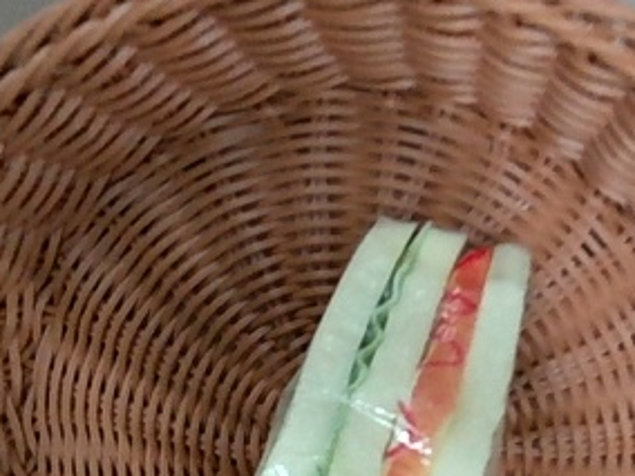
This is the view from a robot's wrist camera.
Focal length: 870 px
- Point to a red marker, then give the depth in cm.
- No red marker in view.
- Point (233, 146) is how far from the camera?
- 26.8 centimetres.
- How far is point (336, 141) from me, looking through this camera?
- 26.1 centimetres.
